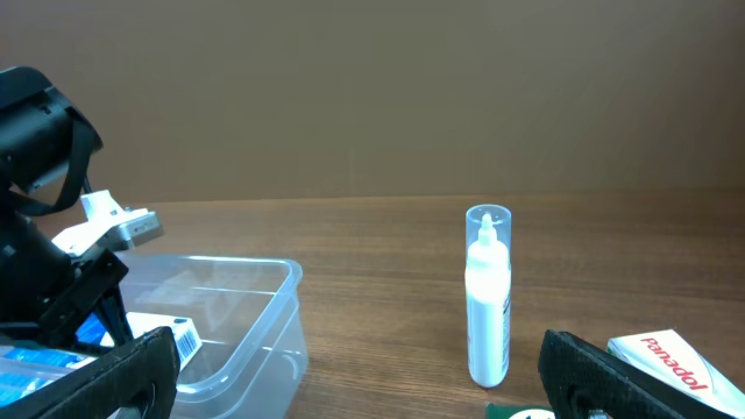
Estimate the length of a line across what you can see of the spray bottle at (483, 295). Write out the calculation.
True size ≈ 2.8 cm
Endpoints: (467, 295), (508, 296)
Size in pixels = √((508 − 467)² + (296 − 295)²) = 41 px
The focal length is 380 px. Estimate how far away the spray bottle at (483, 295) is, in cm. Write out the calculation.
Distance from the camera = focal length × true size / size in pixels = 380 × 2.8 / 41 = 26.0 cm
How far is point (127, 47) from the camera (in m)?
0.648
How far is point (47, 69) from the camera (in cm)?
71.3
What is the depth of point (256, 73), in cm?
61.5
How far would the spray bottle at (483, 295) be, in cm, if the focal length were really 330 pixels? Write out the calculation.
Distance from the camera = focal length × true size / size in pixels = 330 × 2.8 / 41 = 22.5 cm
